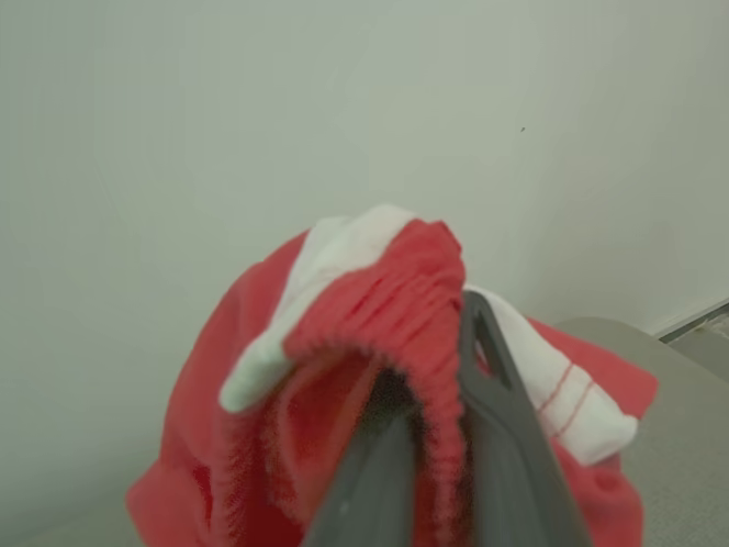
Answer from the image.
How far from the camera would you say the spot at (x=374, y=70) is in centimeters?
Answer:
49.2
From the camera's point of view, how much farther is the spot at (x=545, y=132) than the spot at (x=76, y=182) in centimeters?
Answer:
20.0
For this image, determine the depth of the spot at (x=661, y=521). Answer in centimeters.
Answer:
37.7
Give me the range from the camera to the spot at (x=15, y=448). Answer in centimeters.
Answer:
48.2
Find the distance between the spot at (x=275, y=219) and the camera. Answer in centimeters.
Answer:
52.1
